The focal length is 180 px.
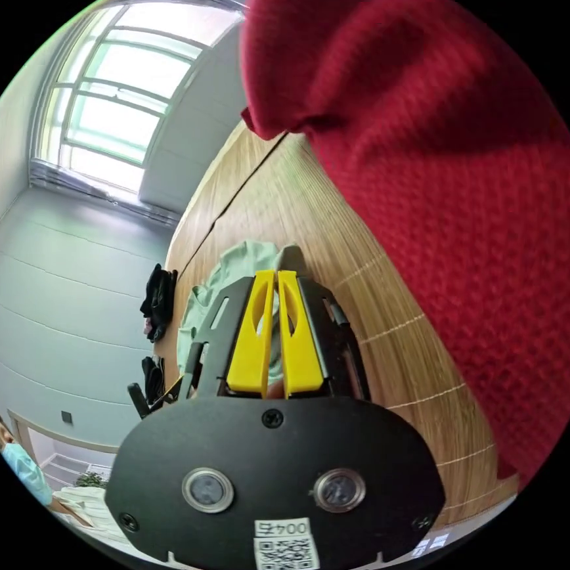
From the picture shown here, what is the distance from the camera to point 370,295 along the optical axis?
20.1 centimetres

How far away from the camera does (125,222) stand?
6.720ft

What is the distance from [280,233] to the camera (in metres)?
0.359

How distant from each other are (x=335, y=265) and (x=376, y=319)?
0.306 feet

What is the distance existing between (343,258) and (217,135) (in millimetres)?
2508

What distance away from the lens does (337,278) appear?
0.790 feet

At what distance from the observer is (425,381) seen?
13.1 cm

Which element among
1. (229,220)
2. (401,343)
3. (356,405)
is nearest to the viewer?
(356,405)

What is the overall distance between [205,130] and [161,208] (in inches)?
54.80

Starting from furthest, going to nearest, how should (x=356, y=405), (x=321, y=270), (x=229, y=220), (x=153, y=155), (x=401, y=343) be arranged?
(x=153, y=155) > (x=229, y=220) > (x=321, y=270) > (x=401, y=343) > (x=356, y=405)

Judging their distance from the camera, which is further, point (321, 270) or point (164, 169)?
point (164, 169)

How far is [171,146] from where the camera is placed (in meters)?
1.654

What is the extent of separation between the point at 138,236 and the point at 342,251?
3073mm

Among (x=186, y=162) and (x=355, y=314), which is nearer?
(x=355, y=314)

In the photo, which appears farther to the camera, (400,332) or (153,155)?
(153,155)

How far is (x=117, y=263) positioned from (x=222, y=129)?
2253mm

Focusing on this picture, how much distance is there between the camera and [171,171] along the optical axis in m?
1.931

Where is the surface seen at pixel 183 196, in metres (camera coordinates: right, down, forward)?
(-1.519, -1.328, 2.285)

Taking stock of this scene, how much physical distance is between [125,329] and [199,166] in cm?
234.7

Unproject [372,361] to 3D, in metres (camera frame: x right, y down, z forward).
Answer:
(0.097, 0.084, 0.179)

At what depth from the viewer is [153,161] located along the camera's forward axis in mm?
1734

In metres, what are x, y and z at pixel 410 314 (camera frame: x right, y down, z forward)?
(0.130, 0.030, 0.162)

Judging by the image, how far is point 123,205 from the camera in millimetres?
1958
